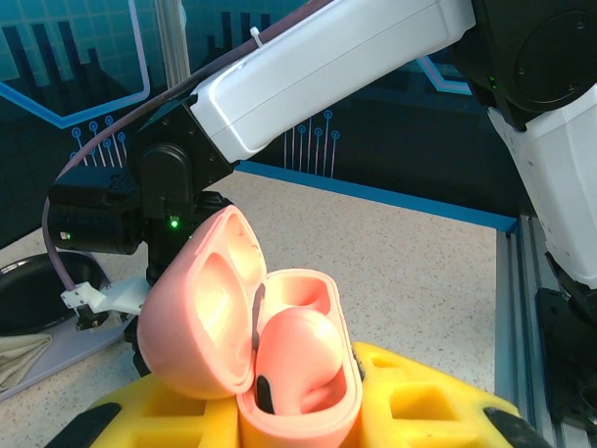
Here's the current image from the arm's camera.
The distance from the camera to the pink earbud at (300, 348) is 62mm.
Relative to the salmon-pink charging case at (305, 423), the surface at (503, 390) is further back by 352mm.
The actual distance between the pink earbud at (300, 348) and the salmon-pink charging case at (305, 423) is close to 11mm.
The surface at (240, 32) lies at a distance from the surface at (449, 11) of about 613mm.
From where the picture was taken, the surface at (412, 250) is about 600mm away.
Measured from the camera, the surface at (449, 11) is 224mm away.
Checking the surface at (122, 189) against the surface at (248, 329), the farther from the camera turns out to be the surface at (122, 189).
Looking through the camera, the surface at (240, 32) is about 746mm away.
